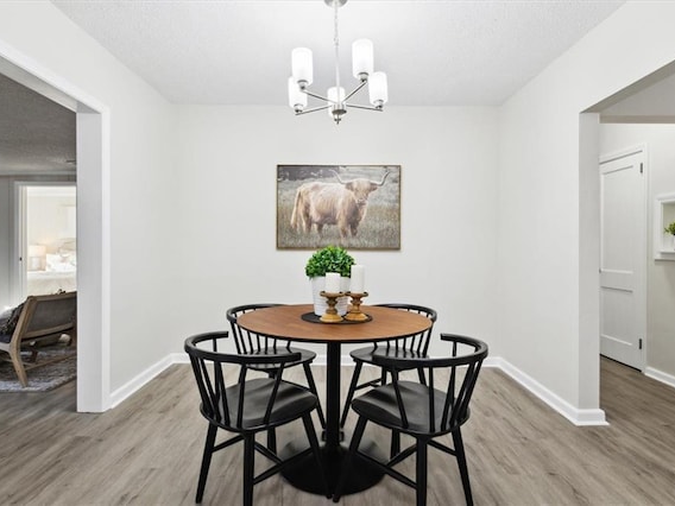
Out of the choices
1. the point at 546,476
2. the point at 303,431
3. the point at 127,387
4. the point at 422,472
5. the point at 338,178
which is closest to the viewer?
the point at 422,472

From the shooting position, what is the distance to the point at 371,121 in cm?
400

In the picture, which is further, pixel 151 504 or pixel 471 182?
pixel 471 182

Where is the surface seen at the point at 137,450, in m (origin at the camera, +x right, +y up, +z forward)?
(-1.15, -1.14, 2.30)

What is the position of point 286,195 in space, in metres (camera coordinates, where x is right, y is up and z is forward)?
(-0.50, 0.57, 3.99)

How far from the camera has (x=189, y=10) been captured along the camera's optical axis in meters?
2.38

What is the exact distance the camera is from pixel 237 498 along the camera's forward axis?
1.88 m

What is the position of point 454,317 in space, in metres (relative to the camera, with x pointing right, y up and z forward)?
(1.17, -0.65, 4.06)

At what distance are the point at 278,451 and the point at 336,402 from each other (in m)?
0.48

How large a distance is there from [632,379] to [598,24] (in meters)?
2.93

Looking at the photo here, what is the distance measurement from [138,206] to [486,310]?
3.38 metres

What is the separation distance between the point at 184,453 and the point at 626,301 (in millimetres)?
4121

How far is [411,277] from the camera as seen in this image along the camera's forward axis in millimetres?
4039

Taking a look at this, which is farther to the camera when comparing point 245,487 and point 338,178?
point 338,178

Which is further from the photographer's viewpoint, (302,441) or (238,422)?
(302,441)

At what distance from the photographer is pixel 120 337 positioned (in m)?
3.06

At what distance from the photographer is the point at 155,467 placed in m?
2.13

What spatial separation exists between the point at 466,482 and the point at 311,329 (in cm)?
96

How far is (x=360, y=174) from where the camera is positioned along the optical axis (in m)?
3.99

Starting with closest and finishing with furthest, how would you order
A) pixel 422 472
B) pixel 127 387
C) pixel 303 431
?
pixel 422 472 → pixel 303 431 → pixel 127 387

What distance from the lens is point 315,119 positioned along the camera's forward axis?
399 centimetres

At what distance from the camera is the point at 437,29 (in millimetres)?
2592

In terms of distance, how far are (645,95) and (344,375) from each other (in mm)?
3205
